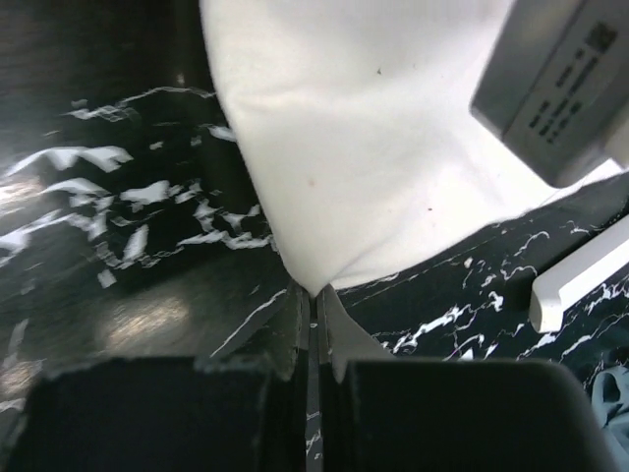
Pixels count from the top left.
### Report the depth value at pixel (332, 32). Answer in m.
0.152 meters from the camera.

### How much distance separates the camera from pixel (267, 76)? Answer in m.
0.146 meters.

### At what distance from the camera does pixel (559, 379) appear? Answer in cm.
Estimated at 3.3 centimeters.

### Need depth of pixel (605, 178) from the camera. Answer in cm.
30.7 centimeters, roughly.

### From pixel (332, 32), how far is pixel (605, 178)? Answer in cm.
Somewhere around 27.6 centimeters.

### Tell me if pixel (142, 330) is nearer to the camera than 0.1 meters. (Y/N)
N

